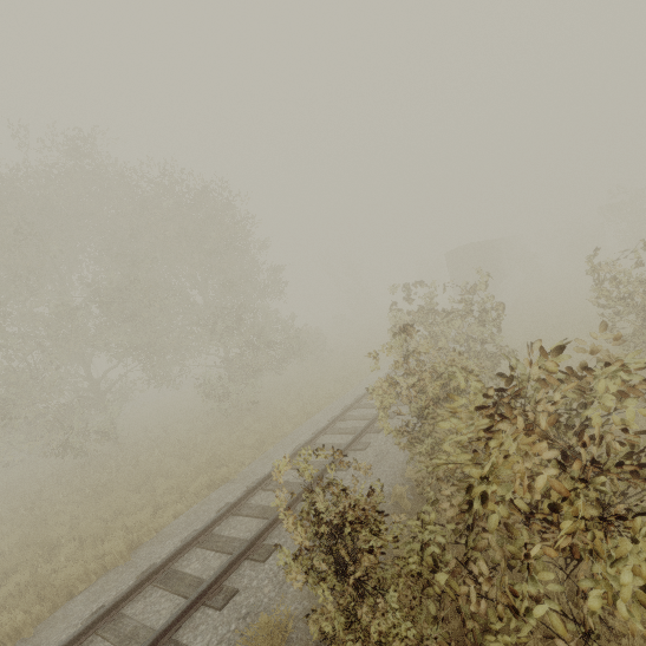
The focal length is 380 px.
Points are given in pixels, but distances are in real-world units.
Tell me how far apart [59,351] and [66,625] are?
11219 millimetres

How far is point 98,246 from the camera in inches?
776

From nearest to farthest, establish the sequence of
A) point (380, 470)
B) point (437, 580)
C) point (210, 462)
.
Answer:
point (437, 580)
point (380, 470)
point (210, 462)

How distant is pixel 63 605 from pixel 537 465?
9.54 meters

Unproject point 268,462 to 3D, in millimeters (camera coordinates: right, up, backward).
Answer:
(-1663, -4309, -11349)

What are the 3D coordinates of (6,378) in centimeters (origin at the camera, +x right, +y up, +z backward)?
(-1261, -226, -1494)

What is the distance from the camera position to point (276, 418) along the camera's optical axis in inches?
650

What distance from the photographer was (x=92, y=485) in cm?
1292

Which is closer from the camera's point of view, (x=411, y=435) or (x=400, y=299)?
(x=411, y=435)

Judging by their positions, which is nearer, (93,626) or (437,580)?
(437,580)

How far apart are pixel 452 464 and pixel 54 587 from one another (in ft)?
32.6

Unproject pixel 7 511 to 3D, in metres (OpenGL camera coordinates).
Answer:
(-12.22, -7.36, -14.21)

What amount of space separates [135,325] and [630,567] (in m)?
17.8

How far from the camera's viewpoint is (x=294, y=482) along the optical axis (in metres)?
9.15

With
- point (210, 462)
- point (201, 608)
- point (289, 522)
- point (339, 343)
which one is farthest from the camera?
point (339, 343)

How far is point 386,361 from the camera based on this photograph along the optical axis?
20984mm

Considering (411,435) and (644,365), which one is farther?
(411,435)

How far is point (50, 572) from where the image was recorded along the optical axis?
877cm

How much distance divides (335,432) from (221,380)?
7.57 meters

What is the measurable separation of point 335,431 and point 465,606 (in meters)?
7.72

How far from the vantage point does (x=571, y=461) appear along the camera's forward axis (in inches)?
164

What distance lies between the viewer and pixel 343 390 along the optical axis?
18.3 m

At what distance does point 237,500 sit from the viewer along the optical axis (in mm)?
8708
